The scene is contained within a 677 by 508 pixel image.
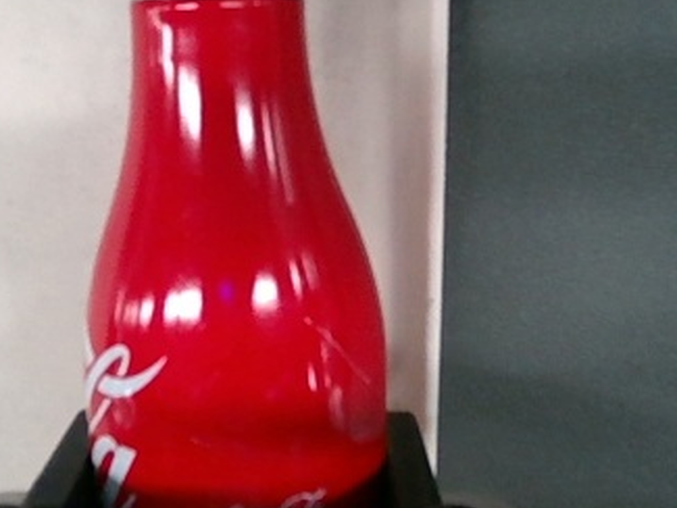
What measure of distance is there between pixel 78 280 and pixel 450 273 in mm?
84

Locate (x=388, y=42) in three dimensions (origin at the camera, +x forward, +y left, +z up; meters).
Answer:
(0.168, -0.011, 0.045)

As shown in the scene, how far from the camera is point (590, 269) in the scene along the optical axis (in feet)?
0.602

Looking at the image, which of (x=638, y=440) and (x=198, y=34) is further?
(x=638, y=440)

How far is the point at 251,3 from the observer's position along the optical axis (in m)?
0.115

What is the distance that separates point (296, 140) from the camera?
4.81 inches

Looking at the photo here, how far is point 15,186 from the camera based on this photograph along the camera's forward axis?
17.4 centimetres

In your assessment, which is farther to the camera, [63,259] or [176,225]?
[63,259]

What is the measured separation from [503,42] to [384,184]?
4.0cm

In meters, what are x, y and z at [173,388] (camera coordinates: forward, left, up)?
(0.122, 0.025, -0.020)

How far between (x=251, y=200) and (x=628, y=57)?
0.098m

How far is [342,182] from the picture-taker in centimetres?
17.5

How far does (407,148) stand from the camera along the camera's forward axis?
174 mm

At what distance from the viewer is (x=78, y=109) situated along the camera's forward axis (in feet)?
0.558

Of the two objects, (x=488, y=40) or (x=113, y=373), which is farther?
(x=488, y=40)

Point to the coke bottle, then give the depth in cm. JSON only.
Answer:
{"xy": [232, 321], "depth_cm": 12.0}

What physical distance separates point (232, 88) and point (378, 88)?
60 mm

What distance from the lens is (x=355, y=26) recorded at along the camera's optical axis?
0.167 meters
